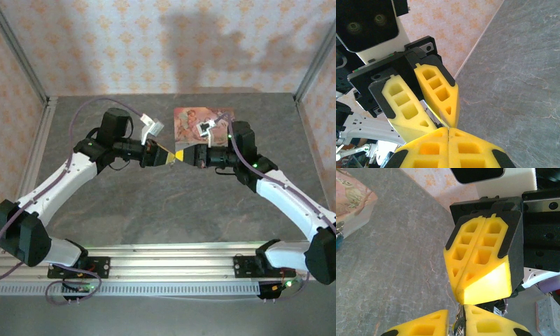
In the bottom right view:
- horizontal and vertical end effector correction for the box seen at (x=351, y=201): 21.2 cm left, 4.6 cm up
